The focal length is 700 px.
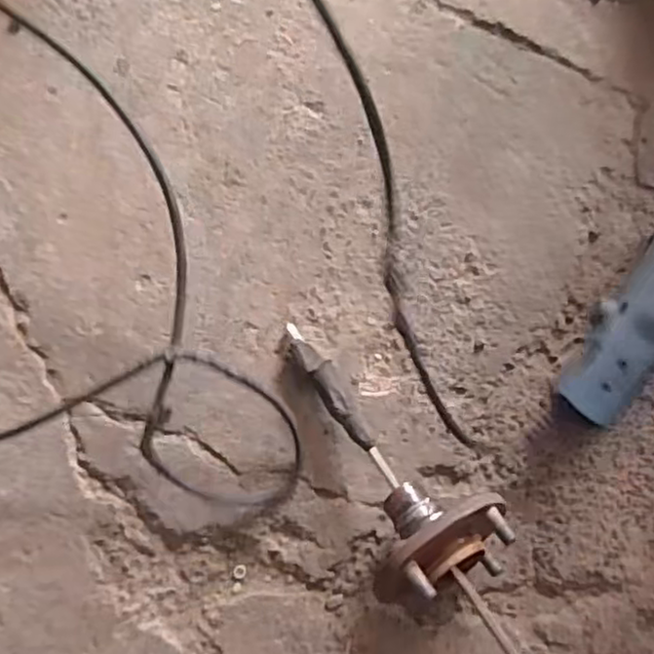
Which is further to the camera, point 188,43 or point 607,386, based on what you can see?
point 188,43

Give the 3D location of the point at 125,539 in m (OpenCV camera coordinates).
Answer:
(-0.156, 0.167, 0.546)

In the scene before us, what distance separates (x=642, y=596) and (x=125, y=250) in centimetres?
51.5

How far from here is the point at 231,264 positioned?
577 mm

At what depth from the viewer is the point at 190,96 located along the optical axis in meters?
0.59

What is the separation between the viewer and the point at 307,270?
583 millimetres

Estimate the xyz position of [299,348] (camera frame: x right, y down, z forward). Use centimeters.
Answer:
(-2.0, 1.8, 55.3)

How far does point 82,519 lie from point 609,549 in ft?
1.41

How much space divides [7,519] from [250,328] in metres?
0.23

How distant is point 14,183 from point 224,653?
40.3cm

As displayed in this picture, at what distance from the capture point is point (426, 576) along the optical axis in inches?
18.42

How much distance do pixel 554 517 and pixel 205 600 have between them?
294mm

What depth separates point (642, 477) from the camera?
583 millimetres

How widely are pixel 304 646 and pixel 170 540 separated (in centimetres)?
13.6

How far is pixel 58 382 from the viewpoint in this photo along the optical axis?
1.822 ft

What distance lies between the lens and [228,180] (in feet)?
1.92

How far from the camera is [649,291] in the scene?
549 millimetres

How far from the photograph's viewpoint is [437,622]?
554mm

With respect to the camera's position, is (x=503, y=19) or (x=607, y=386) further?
(x=503, y=19)

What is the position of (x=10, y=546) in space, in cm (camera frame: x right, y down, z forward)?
(-23.8, 16.7, 53.6)
